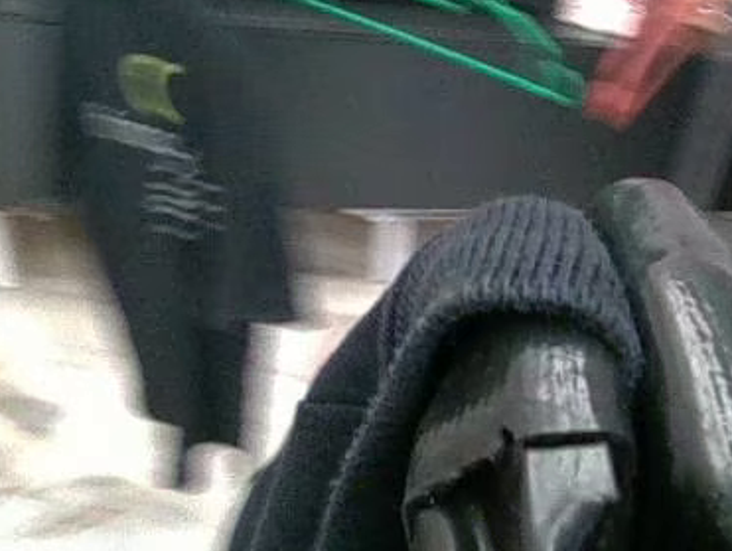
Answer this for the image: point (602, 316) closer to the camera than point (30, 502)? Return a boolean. true
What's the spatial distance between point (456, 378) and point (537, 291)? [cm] 1.0 centimeters
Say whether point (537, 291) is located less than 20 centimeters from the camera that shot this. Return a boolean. true
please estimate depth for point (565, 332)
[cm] 6.2 centimeters
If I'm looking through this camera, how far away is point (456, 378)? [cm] 6.4 centimeters
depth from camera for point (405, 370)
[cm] 6.7 centimeters
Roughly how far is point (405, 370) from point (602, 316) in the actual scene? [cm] 1.7 centimeters
